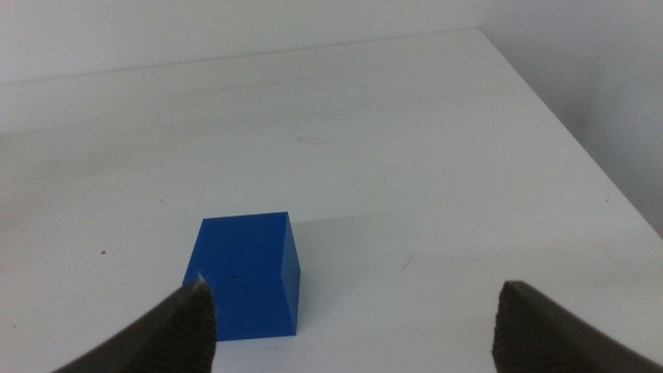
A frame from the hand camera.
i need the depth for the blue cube 248 mm.
